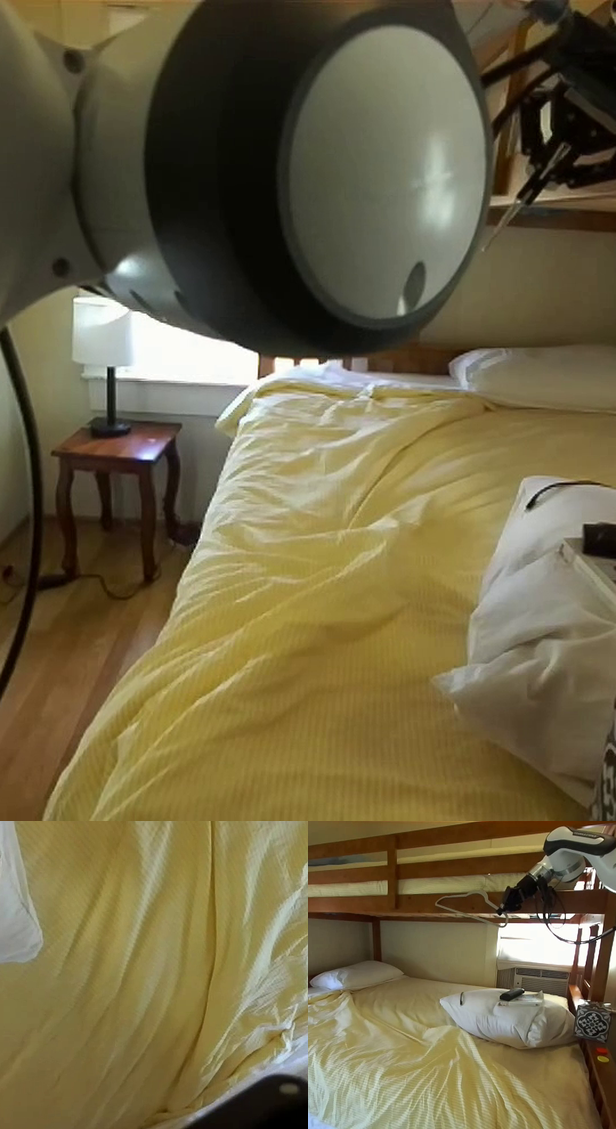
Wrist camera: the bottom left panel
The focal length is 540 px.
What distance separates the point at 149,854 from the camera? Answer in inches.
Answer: Somewhere near 32.6 in.
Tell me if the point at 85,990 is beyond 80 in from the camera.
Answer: No.
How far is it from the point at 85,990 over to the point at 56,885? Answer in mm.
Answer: Around 260 mm.
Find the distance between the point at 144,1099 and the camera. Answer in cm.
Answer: Roughly 144.6 cm.
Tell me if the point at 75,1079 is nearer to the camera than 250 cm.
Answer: Yes.
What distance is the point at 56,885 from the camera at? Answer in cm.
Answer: 83.3 cm or so.
